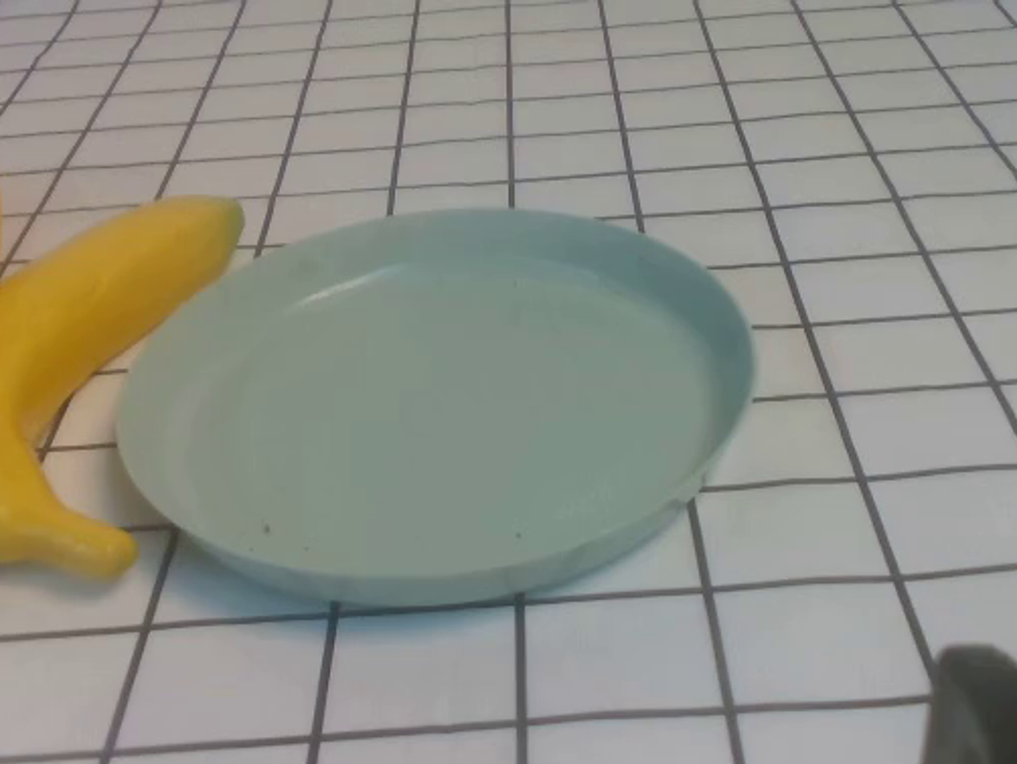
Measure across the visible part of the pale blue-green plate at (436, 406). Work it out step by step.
True size ≈ 18.2 cm
Opposite edges: (118, 440), (753, 377)
Apparent size = sqrt((753 - 118)^2 + (440 - 377)^2) = 638 px
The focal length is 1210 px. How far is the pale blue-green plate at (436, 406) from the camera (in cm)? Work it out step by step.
Depth = focal length * true size / apparent size = 1210 * 18.2 / 638 = 34.5 cm
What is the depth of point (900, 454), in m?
0.355
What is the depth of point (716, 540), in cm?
32.9
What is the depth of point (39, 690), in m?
0.293
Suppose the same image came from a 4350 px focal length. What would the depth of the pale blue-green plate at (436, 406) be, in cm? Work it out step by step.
Depth = focal length * true size / apparent size = 4350 * 18.2 / 638 = 124.1 cm
